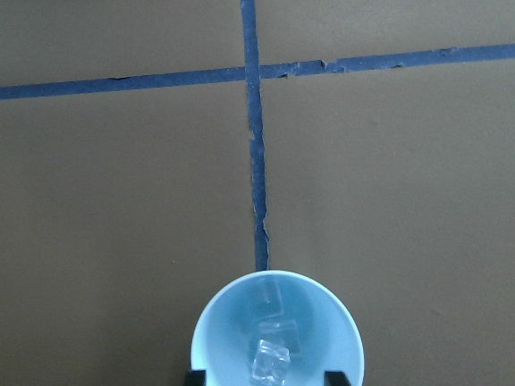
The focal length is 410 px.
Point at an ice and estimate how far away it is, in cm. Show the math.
Position in the image: (271, 363)
Endpoints: (254, 361), (287, 370)
Size in the image = sqrt((287 - 254)^2 + (370 - 361)^2) = 34 px
Actual size: about 2.0 cm
Distance from the camera = focal length * actual size / size in the image = 410 * 2.0 / 34 = 24.1 cm
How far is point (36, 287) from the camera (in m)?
0.285
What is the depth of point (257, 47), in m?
0.289
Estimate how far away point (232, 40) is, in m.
0.291
